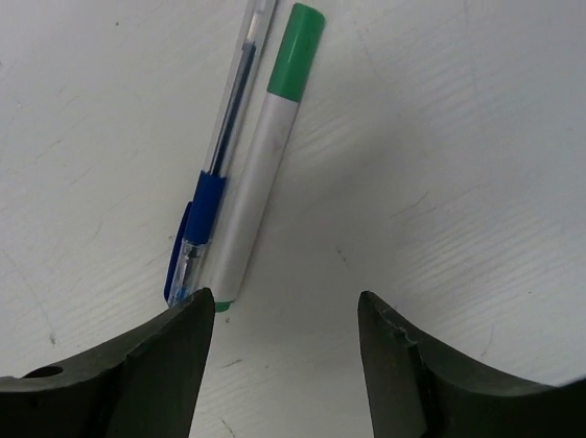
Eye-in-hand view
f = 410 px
side offset from the jaws to the pen at <300, 41> - Right by 0.005 m
fingers to the pen at <300, 41> forward along the approach axis - 0.067 m
